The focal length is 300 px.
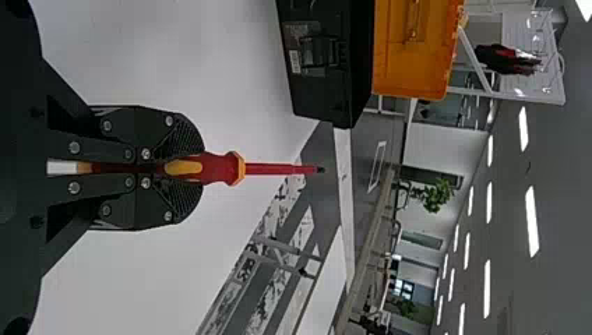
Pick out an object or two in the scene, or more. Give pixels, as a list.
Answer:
- screwdriver [275, 169]

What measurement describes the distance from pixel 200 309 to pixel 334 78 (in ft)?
1.627

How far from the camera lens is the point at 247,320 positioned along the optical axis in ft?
7.838

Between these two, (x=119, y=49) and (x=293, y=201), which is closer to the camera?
(x=119, y=49)

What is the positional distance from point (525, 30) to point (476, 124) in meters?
8.628

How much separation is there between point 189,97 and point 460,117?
1001.9cm

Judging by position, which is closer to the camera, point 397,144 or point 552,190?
point 552,190

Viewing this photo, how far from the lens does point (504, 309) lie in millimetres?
5065

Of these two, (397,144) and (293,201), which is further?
(397,144)

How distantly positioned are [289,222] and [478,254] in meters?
7.036

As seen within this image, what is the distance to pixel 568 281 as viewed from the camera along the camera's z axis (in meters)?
3.398

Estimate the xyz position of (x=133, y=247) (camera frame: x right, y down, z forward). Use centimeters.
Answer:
(-21.2, 10.4, 38.2)

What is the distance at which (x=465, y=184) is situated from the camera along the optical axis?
10220 millimetres

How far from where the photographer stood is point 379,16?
27.53 inches

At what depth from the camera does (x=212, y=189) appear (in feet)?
1.660

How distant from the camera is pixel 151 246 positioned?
1.338 feet

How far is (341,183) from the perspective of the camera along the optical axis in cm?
431.5

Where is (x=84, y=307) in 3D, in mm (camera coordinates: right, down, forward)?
(-243, 159, 337)
